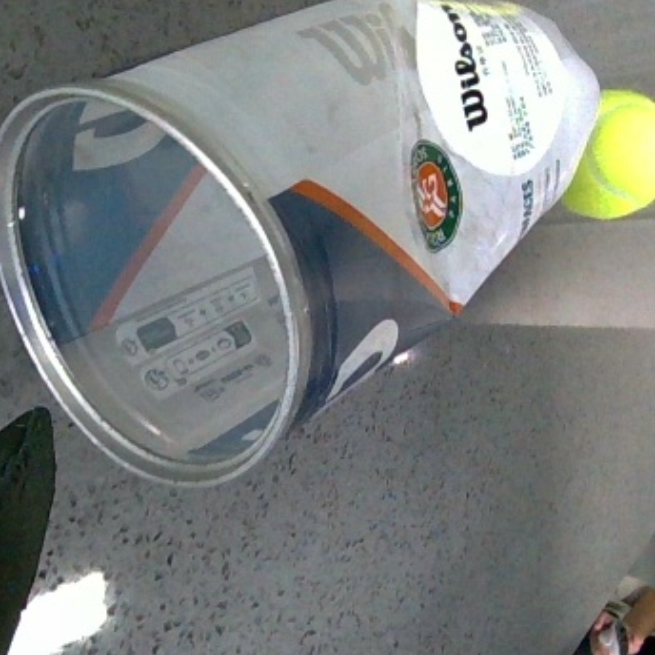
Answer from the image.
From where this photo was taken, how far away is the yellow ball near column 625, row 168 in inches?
Roughly 15.0 inches.
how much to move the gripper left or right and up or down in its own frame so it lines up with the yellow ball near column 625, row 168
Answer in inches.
6.3 inches to the right, 2.8 inches down.
